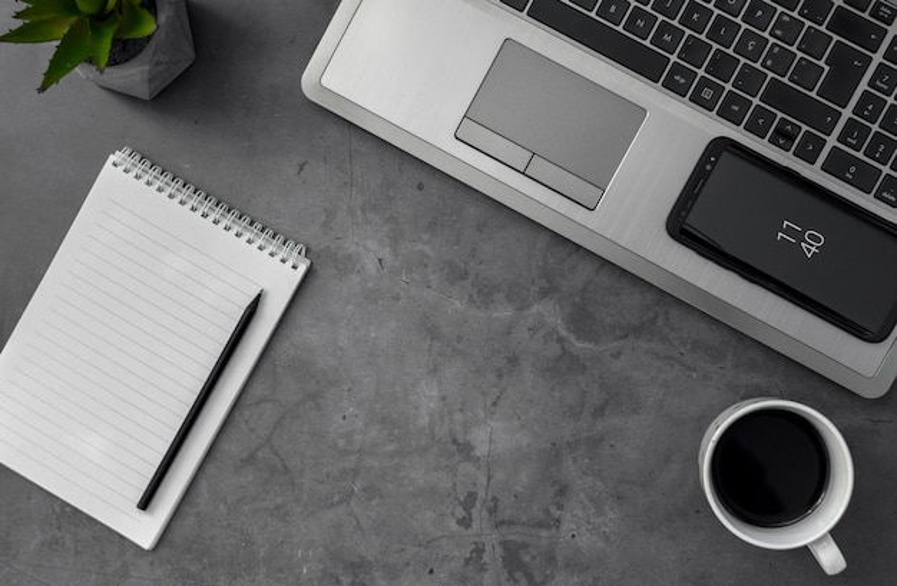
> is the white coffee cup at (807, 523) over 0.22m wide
No.
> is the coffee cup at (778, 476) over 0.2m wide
No.
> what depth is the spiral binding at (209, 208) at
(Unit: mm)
845
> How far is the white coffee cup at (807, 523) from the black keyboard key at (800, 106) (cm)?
26.3
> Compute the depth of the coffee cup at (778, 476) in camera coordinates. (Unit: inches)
31.5
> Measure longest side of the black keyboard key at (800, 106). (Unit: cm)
4.9
